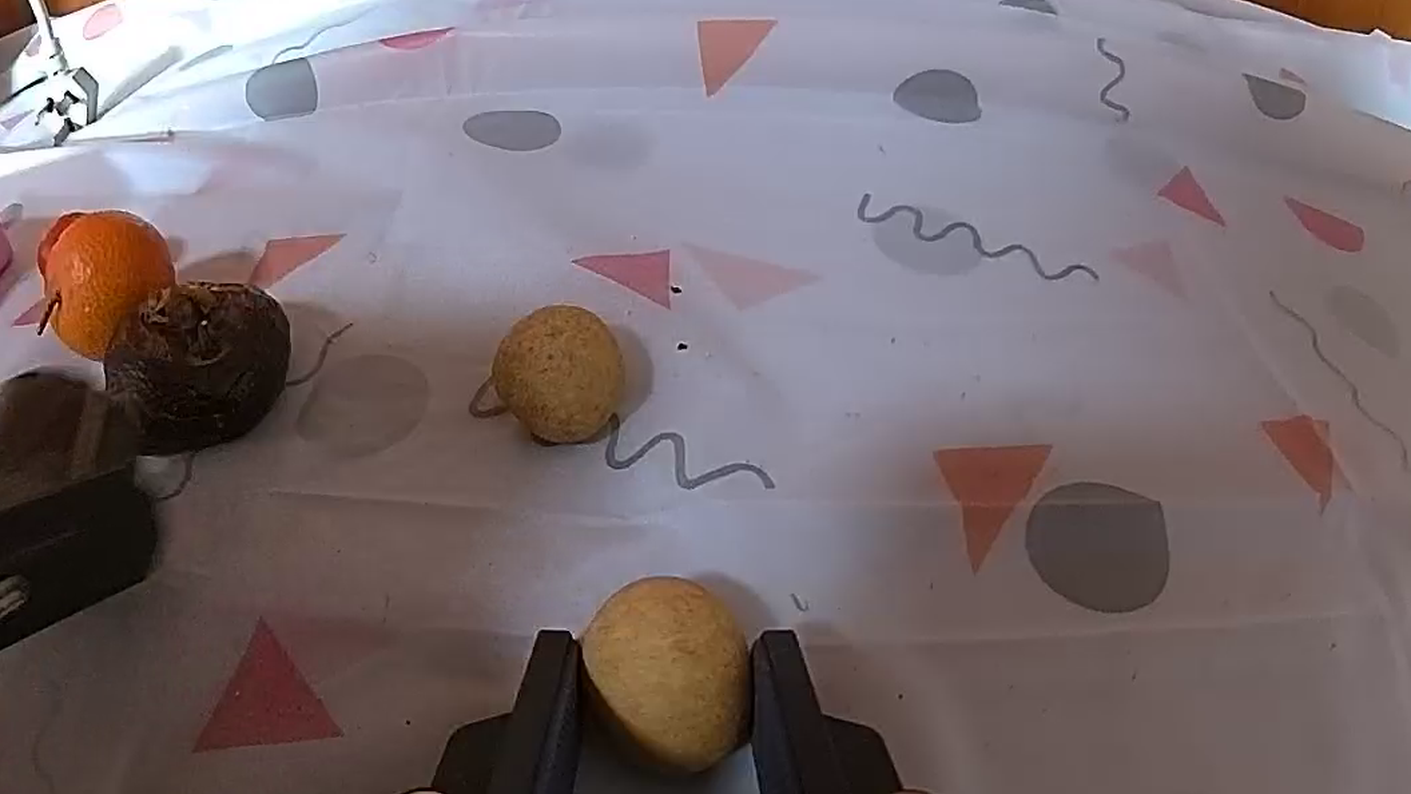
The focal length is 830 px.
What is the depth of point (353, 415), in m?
0.172
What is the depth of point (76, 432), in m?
0.115
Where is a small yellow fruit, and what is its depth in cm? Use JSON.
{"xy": [666, 670], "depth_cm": 11.0}
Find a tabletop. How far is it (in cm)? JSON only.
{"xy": [1017, 360], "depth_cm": 17.5}
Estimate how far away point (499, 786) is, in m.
0.084
